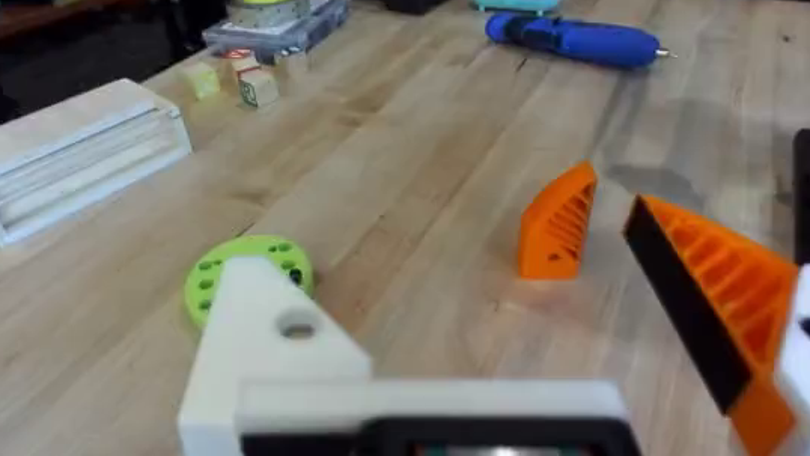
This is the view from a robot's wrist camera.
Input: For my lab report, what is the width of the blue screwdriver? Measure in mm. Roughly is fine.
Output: I'd say 45 millimetres.
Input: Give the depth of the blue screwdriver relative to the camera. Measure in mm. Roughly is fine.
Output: Maybe 640 millimetres.
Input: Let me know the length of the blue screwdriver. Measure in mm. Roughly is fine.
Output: That's around 208 millimetres.
